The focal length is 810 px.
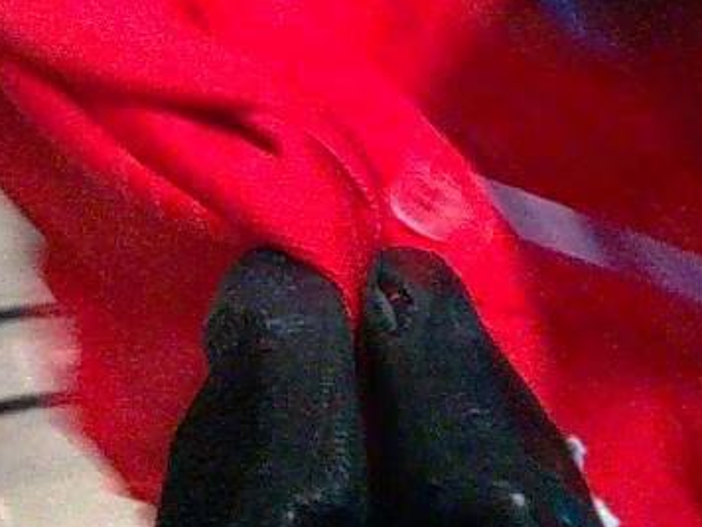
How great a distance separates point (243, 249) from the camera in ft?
0.281

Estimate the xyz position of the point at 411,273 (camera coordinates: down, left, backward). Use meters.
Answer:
(0.001, -0.006, -0.080)

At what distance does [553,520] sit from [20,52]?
0.280 ft

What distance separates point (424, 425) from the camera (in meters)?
0.066

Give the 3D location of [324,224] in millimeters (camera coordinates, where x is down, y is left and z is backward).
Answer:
(-4, 3, -85)

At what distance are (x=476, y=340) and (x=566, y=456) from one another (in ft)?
0.041

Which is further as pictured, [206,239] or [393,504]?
[206,239]

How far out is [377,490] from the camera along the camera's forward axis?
0.068 metres

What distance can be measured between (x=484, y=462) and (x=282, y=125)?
0.051m

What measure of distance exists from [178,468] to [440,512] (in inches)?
0.82

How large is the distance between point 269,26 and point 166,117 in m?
0.046

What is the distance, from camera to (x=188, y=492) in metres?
0.061

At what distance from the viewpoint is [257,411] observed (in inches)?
2.46

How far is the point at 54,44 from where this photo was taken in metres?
0.100

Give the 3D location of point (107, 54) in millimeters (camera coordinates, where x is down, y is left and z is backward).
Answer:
(-27, 32, -100)

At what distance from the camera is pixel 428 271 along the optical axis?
0.264 feet

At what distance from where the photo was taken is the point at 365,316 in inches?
3.07

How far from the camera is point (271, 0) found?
5.53 inches

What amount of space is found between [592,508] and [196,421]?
3.2cm
